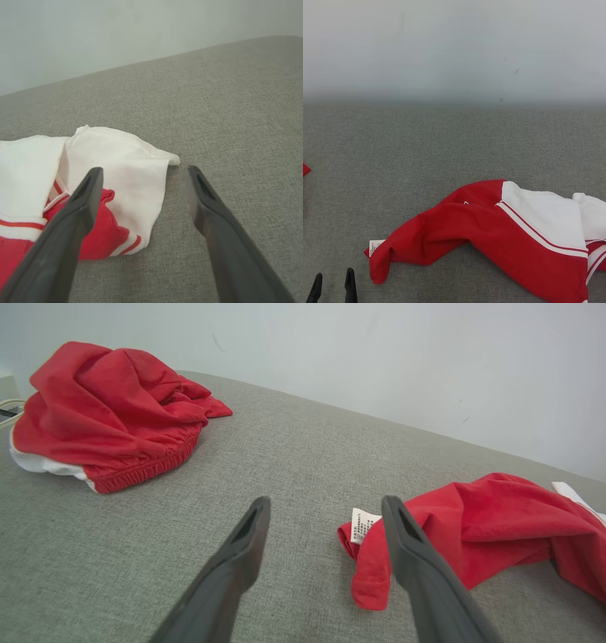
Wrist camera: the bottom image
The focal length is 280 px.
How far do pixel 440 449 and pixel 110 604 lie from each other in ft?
1.24

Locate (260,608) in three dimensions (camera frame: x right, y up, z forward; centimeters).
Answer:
(-2.5, -7.9, 16.2)

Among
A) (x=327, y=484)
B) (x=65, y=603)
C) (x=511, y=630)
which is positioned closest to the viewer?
(x=65, y=603)

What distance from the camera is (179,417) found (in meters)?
0.23

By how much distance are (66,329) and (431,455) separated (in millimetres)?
790

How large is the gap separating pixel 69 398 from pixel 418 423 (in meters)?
0.59

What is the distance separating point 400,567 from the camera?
0.264 feet

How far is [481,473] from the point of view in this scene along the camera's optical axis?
1.076 ft

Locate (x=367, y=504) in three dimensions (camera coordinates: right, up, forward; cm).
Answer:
(5.5, -2.7, 23.8)

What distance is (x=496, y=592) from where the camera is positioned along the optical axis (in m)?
0.19

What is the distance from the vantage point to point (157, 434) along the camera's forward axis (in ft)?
0.70

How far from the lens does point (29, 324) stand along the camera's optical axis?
62.3 cm

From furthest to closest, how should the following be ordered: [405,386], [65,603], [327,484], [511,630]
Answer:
[405,386]
[327,484]
[511,630]
[65,603]

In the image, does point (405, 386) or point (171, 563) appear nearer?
point (171, 563)

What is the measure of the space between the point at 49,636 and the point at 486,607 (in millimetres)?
259

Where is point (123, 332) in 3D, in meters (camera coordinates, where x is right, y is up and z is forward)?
(-0.382, 0.300, 0.604)

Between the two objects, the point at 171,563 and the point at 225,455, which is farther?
the point at 225,455

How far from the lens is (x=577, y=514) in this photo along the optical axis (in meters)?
0.19

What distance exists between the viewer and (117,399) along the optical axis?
200 millimetres

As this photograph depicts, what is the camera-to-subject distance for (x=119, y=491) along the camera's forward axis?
209mm

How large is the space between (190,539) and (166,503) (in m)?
0.04

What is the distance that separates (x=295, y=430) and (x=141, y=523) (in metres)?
0.19
